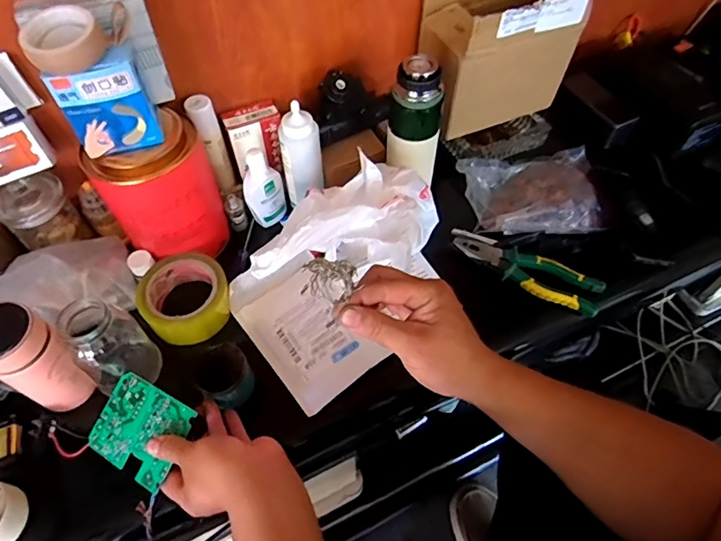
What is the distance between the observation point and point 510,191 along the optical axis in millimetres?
681

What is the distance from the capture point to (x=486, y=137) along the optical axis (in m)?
0.721

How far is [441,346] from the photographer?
356mm

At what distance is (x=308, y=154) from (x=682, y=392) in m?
0.828

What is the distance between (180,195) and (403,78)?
28.3cm

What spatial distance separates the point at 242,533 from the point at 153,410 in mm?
174

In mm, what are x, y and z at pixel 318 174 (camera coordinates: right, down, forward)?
(-56, -127, 641)

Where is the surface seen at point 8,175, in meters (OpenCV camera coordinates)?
(-0.387, -0.104, 0.531)

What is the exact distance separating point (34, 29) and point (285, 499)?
45.5cm

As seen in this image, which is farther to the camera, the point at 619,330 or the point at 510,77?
the point at 619,330

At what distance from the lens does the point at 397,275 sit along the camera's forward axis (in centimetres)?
39.3

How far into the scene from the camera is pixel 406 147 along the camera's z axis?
59.6 cm

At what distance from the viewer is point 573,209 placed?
0.649 metres

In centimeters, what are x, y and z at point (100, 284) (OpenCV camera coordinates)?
(-31.0, 1.7, 57.4)

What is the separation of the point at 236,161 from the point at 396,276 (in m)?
0.368

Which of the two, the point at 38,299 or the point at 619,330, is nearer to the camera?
the point at 38,299

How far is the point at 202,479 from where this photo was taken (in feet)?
1.321

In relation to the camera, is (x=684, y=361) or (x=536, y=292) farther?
(x=684, y=361)

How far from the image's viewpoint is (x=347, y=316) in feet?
1.191

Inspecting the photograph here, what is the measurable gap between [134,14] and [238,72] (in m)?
0.149

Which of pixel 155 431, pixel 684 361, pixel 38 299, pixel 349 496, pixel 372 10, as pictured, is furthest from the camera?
pixel 684 361

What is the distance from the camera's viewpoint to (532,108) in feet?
2.394

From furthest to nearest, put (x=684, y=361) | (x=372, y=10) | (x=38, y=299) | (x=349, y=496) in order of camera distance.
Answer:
(x=684, y=361) > (x=349, y=496) > (x=372, y=10) > (x=38, y=299)
